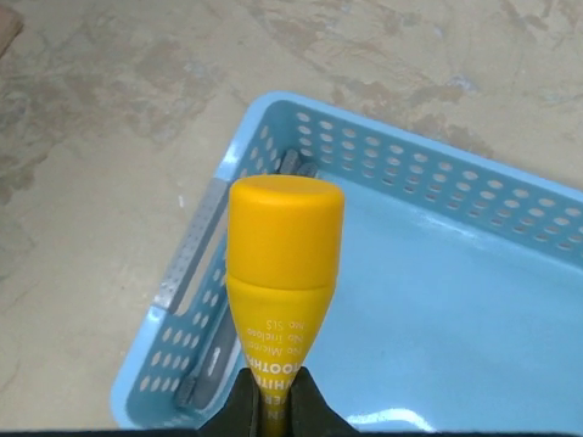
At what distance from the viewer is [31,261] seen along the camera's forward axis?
1.280 feet

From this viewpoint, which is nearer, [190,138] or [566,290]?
[566,290]

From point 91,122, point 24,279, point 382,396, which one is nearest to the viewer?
point 382,396

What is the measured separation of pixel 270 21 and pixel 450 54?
145 millimetres

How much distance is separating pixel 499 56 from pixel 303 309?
352 mm

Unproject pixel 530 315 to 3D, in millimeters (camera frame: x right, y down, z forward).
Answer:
(156, 64, 344)

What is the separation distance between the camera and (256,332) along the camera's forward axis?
0.407ft

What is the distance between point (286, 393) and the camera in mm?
123

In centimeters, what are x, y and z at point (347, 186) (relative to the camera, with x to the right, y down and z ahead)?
(4.0, -2.2, 38.3)

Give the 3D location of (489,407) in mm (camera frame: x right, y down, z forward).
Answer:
(126, 120, 329)

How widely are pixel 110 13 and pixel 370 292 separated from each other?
318 millimetres

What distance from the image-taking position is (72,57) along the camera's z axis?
441 mm

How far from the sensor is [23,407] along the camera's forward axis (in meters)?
0.358

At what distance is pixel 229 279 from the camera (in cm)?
12.9

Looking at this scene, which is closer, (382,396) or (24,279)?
(382,396)

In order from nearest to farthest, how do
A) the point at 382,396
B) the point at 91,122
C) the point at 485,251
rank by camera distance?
the point at 382,396
the point at 485,251
the point at 91,122

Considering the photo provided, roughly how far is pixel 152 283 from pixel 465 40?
29.9 centimetres

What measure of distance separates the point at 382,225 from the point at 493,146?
0.101 meters

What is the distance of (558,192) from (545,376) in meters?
0.126

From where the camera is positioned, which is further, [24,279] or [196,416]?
[24,279]

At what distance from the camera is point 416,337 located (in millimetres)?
346

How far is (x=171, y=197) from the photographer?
0.395 metres

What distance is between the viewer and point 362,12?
16.84 inches
